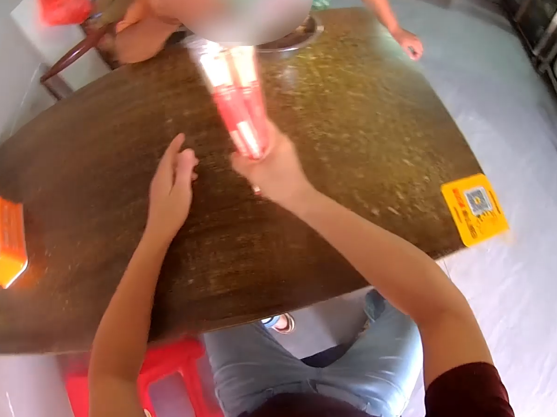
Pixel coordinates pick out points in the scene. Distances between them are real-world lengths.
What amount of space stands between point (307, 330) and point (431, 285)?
809 mm

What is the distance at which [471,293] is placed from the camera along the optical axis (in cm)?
96.8

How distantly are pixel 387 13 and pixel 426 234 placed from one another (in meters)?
0.732

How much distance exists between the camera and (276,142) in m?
0.333

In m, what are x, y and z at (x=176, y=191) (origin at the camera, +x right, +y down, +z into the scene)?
(-0.129, -0.022, 0.346)

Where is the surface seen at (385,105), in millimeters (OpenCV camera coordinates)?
(175, -173, 432)

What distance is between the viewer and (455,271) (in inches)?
41.30

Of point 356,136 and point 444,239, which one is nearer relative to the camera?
point 444,239

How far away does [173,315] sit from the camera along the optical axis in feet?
1.156

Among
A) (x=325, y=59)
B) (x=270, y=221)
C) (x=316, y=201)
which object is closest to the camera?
(x=316, y=201)

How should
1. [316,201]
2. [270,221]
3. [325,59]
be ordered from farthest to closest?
[325,59] → [270,221] → [316,201]

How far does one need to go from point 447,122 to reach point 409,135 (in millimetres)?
89

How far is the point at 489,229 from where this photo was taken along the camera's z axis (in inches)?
13.50

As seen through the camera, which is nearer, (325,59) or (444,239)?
(444,239)

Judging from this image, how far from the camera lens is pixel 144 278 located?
1.032ft

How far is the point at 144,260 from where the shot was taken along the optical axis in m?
0.323

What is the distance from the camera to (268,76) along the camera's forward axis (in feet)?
1.536

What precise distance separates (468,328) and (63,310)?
0.571 metres

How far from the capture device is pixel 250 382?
0.514m

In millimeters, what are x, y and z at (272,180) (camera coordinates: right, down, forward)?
(-7, -33, 335)

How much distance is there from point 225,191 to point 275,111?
0.155 m

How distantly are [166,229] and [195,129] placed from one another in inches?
7.48
